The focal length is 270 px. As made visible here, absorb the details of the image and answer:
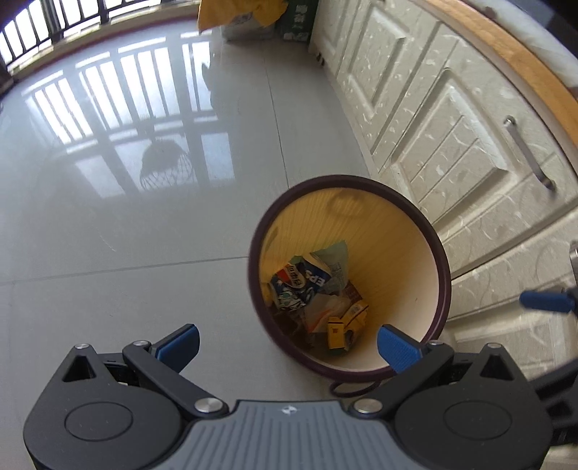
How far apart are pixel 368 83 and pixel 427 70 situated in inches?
9.21

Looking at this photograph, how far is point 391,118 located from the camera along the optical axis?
0.475 metres

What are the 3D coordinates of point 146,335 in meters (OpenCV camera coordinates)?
(-0.282, 0.141, 0.468)

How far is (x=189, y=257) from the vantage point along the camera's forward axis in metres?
0.533

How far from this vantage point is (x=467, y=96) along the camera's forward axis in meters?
0.264

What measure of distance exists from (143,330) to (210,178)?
14.79 inches

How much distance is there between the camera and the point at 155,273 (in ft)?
1.682

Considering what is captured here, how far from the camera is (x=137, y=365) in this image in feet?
0.249

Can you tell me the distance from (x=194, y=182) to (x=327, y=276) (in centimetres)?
40.0

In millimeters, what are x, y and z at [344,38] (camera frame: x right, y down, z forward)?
(164, -662, 572)

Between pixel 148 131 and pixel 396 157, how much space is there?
67.1 centimetres

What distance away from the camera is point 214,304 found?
0.507 m

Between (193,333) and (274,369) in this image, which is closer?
(193,333)

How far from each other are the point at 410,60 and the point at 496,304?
1.454ft

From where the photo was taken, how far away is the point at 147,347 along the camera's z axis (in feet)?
0.309

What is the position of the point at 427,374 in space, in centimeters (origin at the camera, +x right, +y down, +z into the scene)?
(4.4, 3.5, 7.3)

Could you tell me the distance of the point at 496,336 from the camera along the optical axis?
0.280m

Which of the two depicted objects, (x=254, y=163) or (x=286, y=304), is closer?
(x=286, y=304)

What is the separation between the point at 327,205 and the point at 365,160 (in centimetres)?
37.4

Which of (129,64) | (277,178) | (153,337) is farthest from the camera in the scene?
(129,64)

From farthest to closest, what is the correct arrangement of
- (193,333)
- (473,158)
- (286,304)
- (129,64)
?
(129,64), (286,304), (473,158), (193,333)

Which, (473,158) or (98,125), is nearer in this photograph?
(473,158)

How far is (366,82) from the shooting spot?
53.5 centimetres
